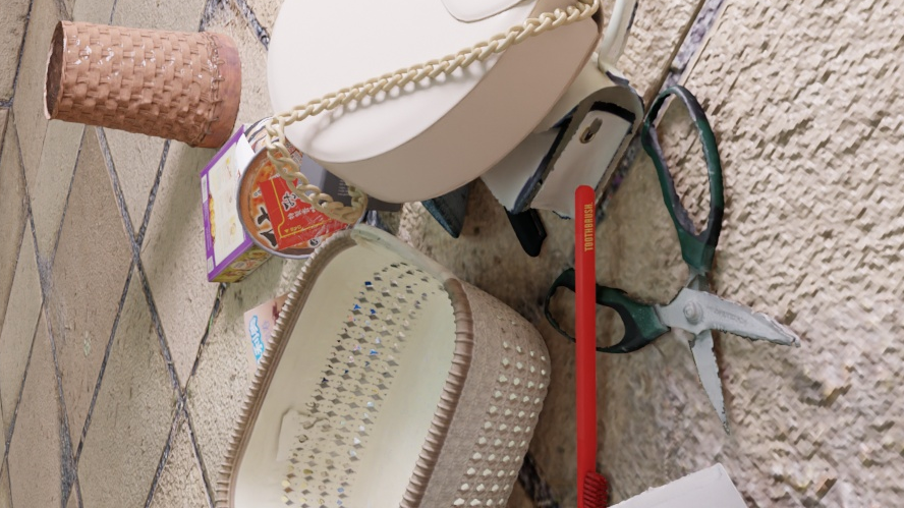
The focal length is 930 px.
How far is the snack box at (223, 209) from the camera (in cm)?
107.5
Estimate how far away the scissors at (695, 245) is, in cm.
55.2
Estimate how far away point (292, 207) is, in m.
0.831
